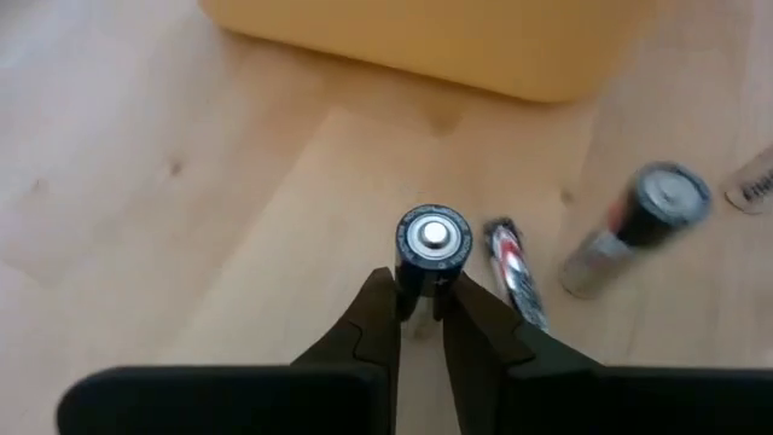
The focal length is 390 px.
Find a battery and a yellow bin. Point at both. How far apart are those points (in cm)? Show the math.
Battery: at (433, 237), depth ≈ 7.6 cm
Yellow bin: at (535, 50), depth ≈ 11.7 cm
Offset in the image plane ≈ 6.5 cm
Depth offset = 11.7 - 7.6 = 4.1 cm
Total distance = √(offset in the image plane² + depth offset²) = √(6.5² + 4.1²) = 7.7 cm
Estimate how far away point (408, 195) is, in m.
0.133
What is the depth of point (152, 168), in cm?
14.3
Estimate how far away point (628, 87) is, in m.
0.153
